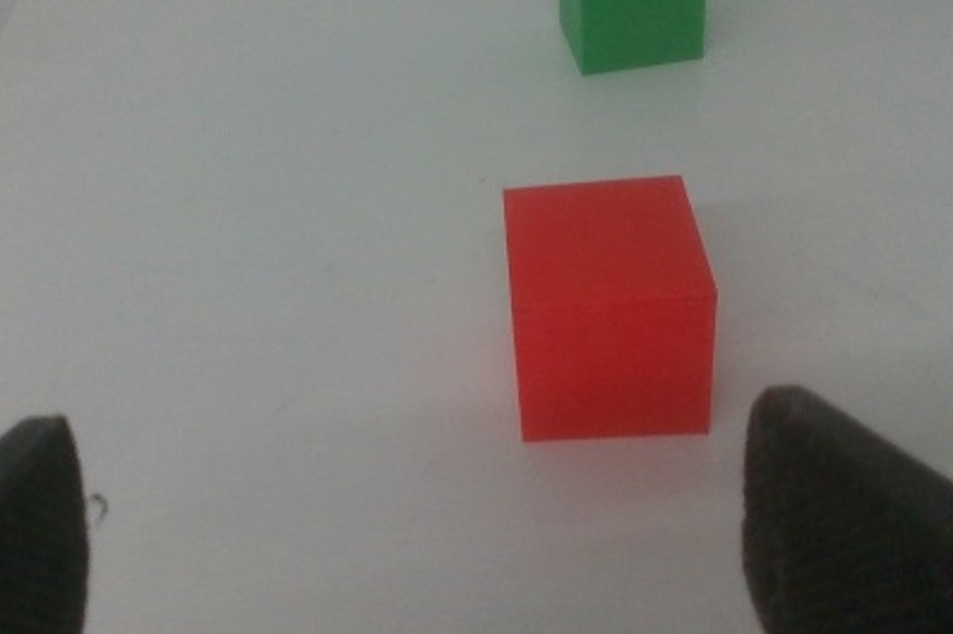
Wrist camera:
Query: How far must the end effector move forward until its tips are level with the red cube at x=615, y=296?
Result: 14.0 cm.
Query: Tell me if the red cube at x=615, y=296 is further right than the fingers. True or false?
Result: True.
